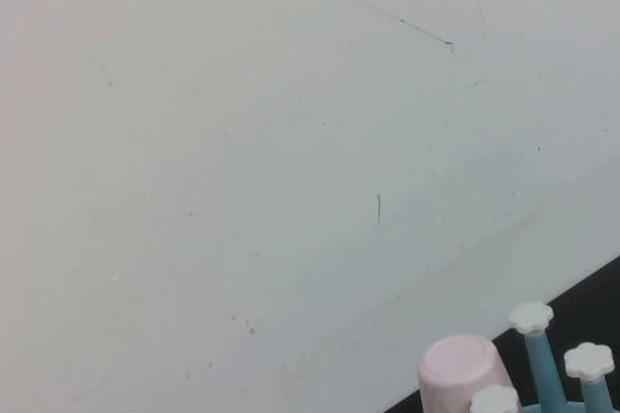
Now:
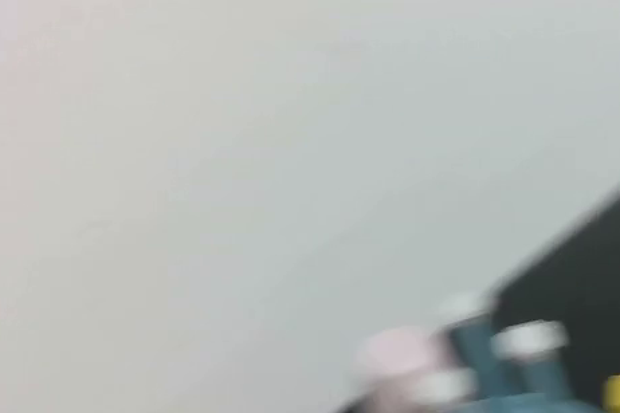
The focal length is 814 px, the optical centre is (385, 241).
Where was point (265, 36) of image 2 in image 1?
[338, 42]
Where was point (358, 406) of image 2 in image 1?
[416, 399]
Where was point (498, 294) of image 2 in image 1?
[564, 294]
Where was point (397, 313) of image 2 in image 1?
[459, 310]
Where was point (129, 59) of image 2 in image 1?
[207, 66]
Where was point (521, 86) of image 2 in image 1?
[600, 86]
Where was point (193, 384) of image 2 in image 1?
[258, 372]
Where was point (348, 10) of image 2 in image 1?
[423, 13]
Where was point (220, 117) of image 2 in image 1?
[292, 120]
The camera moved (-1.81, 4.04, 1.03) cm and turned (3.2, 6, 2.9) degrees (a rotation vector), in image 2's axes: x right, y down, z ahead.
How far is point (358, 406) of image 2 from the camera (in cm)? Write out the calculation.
In image 1: (416, 399)
Lens distortion: small
With the camera's turn undone = (416, 399) rotated by (-3.2, -6, -2.9) degrees = (340, 447)
Disparity in y = 447 - 406 = 41 px
Pixels from centre = 447 - 241 = 206 px
Depth = (focal length · move down - pixels from centre · move ahead) / disparity = (814 · 4.04 - 206 · 1.03) / 41 = (3288.56 - 212.18) / 41 = 3076.38 / 41 = 75.0 cm
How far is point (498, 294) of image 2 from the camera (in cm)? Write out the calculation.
In image 1: (564, 294)
Lens distortion: small
With the camera's turn undone = (564, 294) rotated by (-3.2, -6, -2.9) degrees = (481, 332)
Disparity in y = 332 - 294 = 38 px
Pixels from centre = 332 - 241 = 91 px
Depth = (focal length · move down - pixels from centre · move ahead) / disparity = (814 · 4.04 - 91 · 1.03) / 38 = (3288.56 - 93.73) / 38 = 3194.83 / 38 = 84.1 cm
